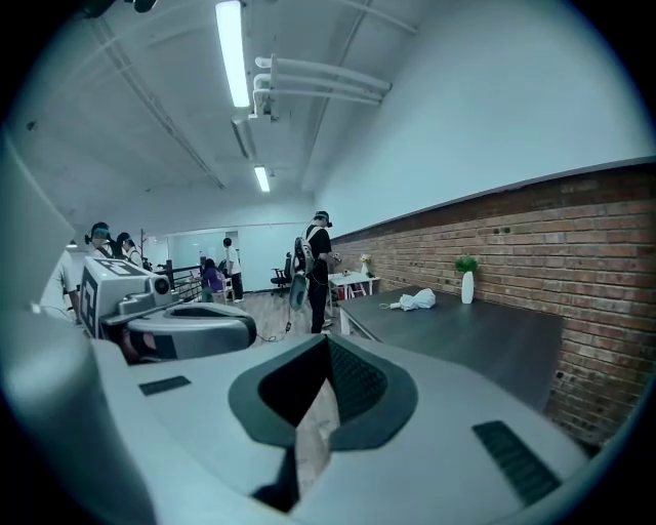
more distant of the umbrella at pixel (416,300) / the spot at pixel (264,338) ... The spot at pixel (264,338).
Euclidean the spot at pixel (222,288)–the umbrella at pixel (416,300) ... 12.5 ft.
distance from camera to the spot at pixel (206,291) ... 9.7 ft.
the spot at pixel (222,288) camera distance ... 10.4 ft.
